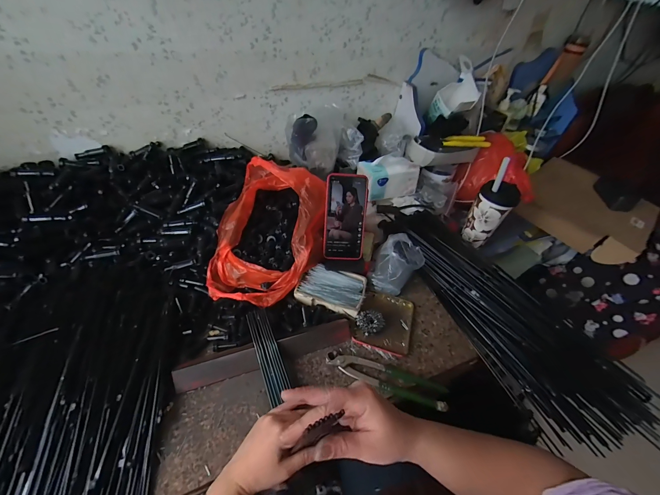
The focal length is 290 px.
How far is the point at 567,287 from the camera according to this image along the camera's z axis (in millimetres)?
1108

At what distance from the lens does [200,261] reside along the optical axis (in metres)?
0.542

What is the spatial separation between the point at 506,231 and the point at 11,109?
3.709 ft

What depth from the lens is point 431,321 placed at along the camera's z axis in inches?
22.17

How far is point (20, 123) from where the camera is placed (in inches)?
22.53

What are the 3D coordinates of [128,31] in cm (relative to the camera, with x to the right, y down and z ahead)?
(-37.3, -40.0, 53.7)

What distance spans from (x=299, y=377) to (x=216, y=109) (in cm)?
62.1

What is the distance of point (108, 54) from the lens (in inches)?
21.55

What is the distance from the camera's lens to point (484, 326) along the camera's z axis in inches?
21.30

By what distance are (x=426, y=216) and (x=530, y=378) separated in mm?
420

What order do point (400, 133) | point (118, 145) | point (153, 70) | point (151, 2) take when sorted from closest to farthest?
point (151, 2)
point (153, 70)
point (118, 145)
point (400, 133)

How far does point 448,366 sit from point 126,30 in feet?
2.761

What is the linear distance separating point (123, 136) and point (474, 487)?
0.855 metres

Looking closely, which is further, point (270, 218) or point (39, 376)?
point (270, 218)

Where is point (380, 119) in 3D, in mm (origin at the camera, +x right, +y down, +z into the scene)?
(141, -357, 806)

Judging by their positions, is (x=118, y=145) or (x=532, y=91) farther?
(x=532, y=91)

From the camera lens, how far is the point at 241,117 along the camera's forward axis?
72.1 centimetres

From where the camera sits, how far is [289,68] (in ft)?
2.259

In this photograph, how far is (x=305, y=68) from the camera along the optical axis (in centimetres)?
70.2

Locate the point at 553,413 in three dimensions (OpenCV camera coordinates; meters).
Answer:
(0.345, 0.257, 0.447)

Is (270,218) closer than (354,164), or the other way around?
(270,218)

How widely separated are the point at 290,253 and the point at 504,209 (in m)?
0.513

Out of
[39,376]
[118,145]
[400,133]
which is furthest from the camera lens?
[400,133]
